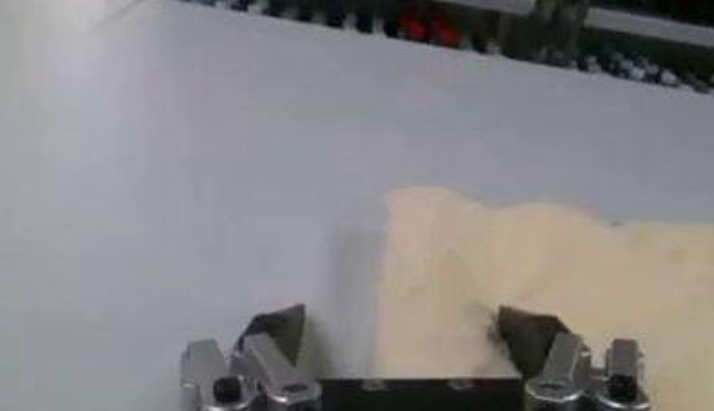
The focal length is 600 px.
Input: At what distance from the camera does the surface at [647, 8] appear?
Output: 1.359 meters.
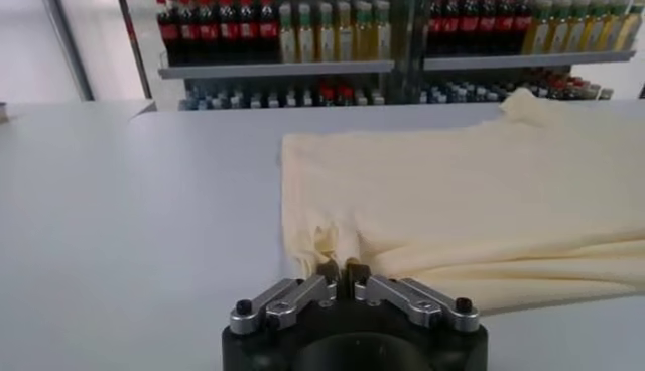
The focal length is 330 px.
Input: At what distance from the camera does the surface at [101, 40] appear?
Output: 1.795 meters.
